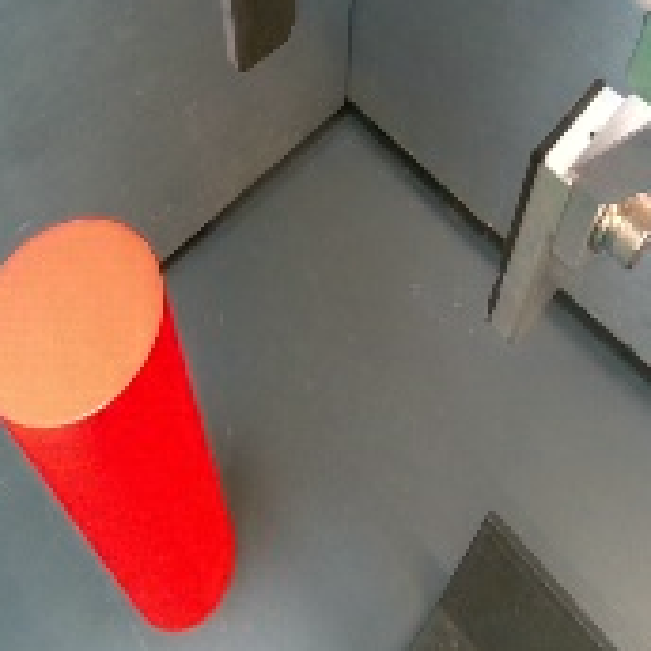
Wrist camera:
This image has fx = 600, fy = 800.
[request] How far is the tall red cylinder at pixel (100, 422) from where the picture was taken?
[reply] About 14.8 cm
[request] From this vantage point, how far off is the surface at (255, 550)?
[reply] About 28.4 cm
[request] Roughly how far is the surface at (255, 550) from the surface at (236, 531) in the actual scene?
[reply] About 1.2 cm
[request] How far away from the viewer does the surface at (20, 168) sit?
[reply] About 30.4 cm
[request] Now determine: the surface at (509, 278) or the surface at (505, 565), which is farther from the camera?
[reply] The surface at (505, 565)
[request] Compute the norm of the vector from the surface at (505, 565) to the tall red cylinder at pixel (100, 422).
[reply] About 17.3 cm
